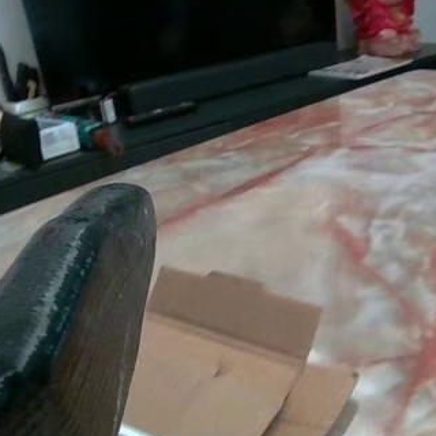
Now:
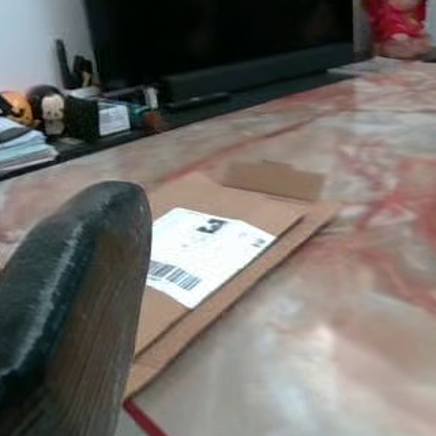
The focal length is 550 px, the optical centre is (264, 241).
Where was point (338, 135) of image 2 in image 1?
[333, 194]
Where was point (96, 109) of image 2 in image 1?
[36, 130]
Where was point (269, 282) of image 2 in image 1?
out of view
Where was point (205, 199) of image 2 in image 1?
hidden
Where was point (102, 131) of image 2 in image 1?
[46, 154]
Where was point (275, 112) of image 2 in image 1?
[245, 148]
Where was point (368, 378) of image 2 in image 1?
out of view
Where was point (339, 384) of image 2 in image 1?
out of view
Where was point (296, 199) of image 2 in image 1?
[271, 347]
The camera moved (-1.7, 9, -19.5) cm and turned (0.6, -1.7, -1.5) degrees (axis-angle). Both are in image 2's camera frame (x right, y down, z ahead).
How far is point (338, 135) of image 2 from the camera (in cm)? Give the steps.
In image 1: (333, 194)
Lens distortion: small
Corrected for the turn = (333, 194) rotated by (-0.6, 1.7, 1.5) degrees = (351, 202)
Parallax in y = 202 - 135 = 67 px
Pixels from centre = 202 - 241 = -39 px
Depth = (focal length * move down - pixels from centre * move ahead) / parallax = (550 * 9 - (-39) * (-19.5)) / 67 = (4950 - 760.5) / 67 = 4189.5 / 67 = 62.5 cm
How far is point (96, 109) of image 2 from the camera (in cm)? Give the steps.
In image 1: (36, 130)
Lens distortion: small
Corrected for the turn = (36, 130) rotated by (-0.6, 1.7, 1.5) degrees = (58, 132)
Parallax in x = 58 - 96 = -38 px
Pixels from centre = 58 - 264 = -206 px
Depth = (focal length * move right - pixels from centre * move ahead) / parallax = (550 * (-1.7) - (-206) * (-19.5)) / (-38) = (-935 - 4017) / (-38) = -4952 / (-38) = 130.3 cm
